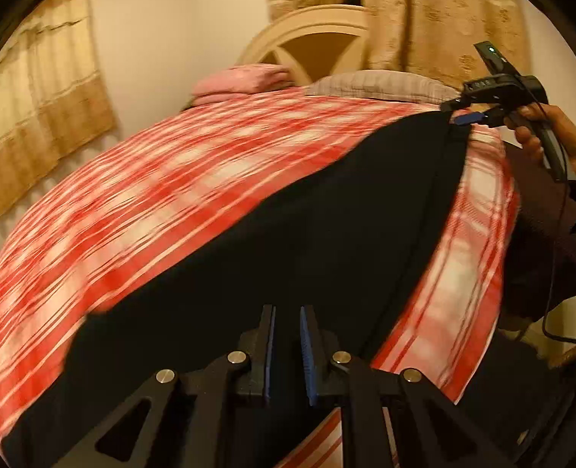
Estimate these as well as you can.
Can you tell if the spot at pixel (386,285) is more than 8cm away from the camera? yep
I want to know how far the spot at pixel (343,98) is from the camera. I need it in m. 0.760m.
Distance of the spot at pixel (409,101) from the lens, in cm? 64.7cm or so.
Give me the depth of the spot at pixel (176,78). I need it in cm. Roughly 173.1cm from the viewpoint.
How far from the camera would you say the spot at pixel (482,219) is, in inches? It's roughly 7.8in from the lens.
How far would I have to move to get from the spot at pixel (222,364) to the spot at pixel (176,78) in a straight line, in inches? Roughly 100.0in.
